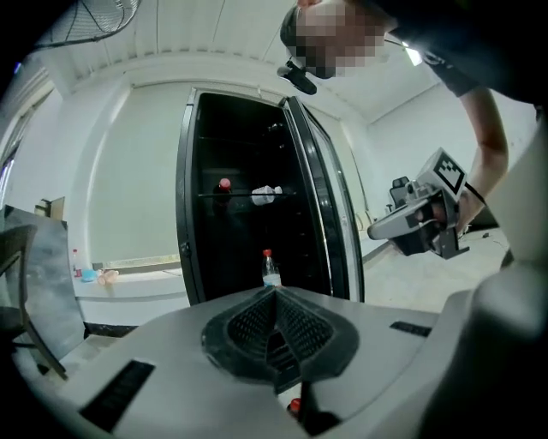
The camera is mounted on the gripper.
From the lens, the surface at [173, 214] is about 33.2 in away.
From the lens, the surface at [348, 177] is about 71.3 in away.
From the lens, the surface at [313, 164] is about 14.8 in away.
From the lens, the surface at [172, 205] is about 33.5 in away.
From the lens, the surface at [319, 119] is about 69.4 in away.
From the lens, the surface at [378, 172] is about 73.0 in away.
